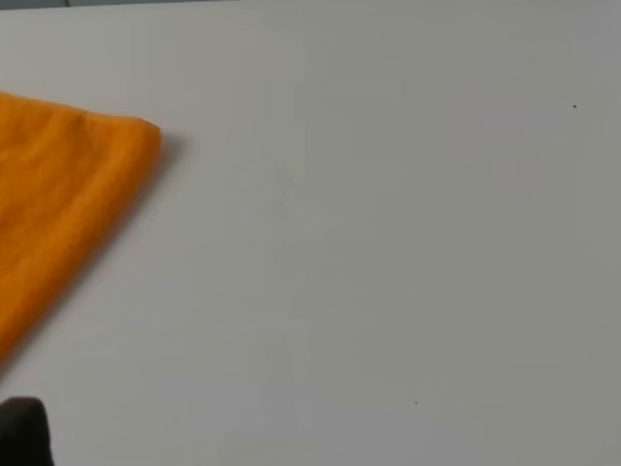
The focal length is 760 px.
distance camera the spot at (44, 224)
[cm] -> 46.3 cm
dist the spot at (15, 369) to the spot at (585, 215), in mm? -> 336 mm
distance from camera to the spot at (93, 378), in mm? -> 400 mm
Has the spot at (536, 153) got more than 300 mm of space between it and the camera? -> yes
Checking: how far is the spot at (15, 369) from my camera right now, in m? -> 0.405 m
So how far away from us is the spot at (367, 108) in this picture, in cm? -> 54.5 cm
